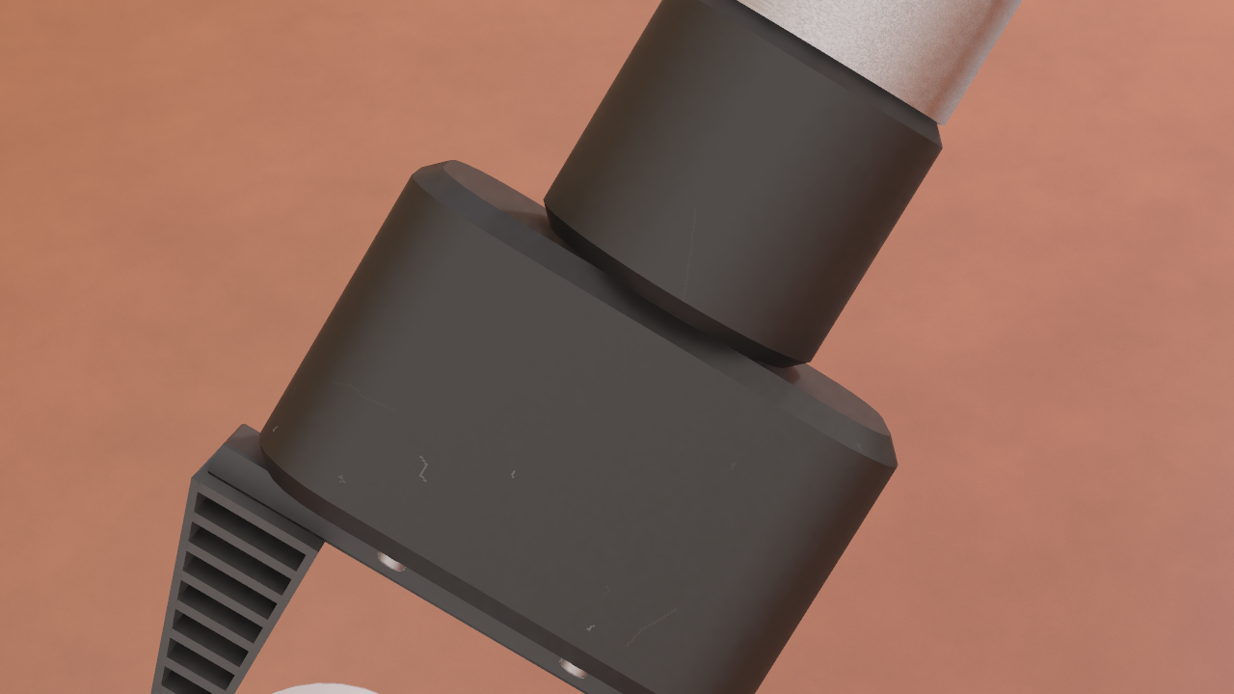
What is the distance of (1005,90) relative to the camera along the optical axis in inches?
44.21

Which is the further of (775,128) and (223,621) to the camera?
(223,621)

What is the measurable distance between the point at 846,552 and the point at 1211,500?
0.445 ft

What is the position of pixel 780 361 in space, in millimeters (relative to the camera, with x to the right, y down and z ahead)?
(26, 2, 402)

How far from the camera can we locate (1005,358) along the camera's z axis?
0.978 meters

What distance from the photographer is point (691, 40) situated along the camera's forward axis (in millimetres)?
391

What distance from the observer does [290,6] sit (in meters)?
1.193

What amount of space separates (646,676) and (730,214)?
0.075 m

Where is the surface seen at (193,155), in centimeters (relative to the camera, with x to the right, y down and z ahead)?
(-18.5, -8.3, 109.9)

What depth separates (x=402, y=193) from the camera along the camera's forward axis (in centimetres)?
40.3

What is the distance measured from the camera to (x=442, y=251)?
391 millimetres

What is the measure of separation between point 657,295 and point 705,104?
0.099ft

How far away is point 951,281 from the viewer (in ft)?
3.334

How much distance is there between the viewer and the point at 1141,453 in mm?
933

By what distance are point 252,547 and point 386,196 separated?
0.674 meters

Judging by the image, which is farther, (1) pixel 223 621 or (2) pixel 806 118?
(1) pixel 223 621

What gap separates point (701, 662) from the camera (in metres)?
0.399

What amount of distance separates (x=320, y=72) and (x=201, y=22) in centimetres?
7.6

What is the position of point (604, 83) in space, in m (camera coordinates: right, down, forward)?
(-0.005, -0.119, 1.135)

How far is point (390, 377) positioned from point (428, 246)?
2.1 cm
